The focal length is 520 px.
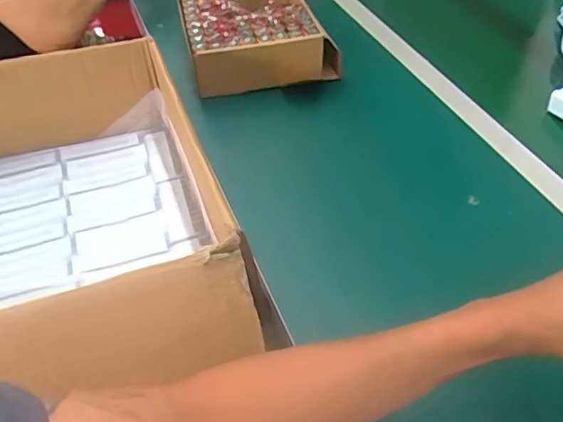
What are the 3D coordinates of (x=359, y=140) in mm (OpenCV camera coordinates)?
(125, -113, 827)

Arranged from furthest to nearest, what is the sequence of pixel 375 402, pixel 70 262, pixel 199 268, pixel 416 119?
1. pixel 416 119
2. pixel 70 262
3. pixel 199 268
4. pixel 375 402

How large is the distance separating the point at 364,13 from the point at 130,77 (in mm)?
546

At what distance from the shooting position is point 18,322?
1.310ft

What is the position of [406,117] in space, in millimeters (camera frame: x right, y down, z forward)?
(200, -152, 833)

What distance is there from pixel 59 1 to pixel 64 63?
137mm

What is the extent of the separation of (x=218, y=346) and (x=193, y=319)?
34mm

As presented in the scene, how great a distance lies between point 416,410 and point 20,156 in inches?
22.59

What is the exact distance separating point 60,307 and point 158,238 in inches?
8.37

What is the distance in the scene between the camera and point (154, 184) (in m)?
0.67

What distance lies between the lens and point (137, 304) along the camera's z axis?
414mm

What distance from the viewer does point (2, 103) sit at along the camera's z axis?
2.186 feet

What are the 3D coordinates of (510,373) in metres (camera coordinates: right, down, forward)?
(0.204, 0.144, 0.463)

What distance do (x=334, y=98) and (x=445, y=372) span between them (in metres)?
0.53

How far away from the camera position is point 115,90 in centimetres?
72.1

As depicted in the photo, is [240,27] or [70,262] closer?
[70,262]

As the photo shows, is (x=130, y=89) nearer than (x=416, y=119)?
Yes

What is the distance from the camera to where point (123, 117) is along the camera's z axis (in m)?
0.74

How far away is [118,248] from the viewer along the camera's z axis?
0.60 metres

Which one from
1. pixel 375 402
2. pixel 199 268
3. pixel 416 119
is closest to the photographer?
pixel 375 402

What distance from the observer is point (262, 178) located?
84.5cm

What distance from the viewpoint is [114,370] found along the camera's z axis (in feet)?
1.40

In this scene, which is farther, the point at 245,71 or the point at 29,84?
the point at 245,71
